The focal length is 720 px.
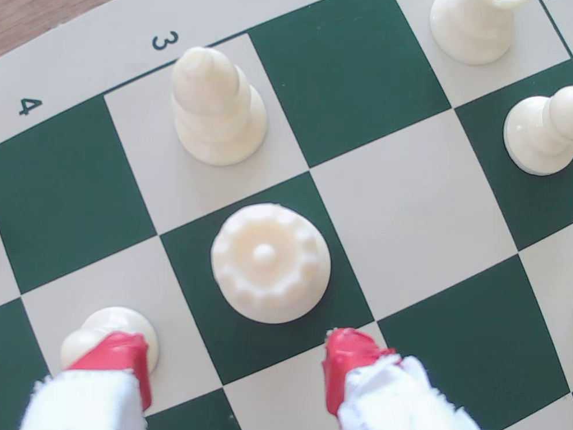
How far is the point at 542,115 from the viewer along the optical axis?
154 millimetres

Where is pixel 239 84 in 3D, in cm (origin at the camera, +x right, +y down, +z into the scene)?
(-0.9, -2.5, 13.4)

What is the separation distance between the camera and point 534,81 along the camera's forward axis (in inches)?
6.53

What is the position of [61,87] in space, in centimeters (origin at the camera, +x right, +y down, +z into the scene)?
(-5.6, -3.2, 16.8)

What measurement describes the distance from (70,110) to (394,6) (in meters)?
0.084

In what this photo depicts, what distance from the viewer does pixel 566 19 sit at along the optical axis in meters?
0.168

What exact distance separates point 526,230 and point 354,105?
0.051 metres

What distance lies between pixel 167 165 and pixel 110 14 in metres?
0.043

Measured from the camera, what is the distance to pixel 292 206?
16.3cm

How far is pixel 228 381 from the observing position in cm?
15.8

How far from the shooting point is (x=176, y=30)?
169mm

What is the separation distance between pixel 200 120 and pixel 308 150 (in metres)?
0.034

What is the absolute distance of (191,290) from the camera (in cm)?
16.1

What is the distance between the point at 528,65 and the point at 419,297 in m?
0.064

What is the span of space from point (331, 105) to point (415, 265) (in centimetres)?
4.2

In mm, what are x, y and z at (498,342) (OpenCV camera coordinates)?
(50, 30, 158)

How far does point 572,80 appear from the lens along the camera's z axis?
0.166 metres

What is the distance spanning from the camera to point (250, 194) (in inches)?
6.44
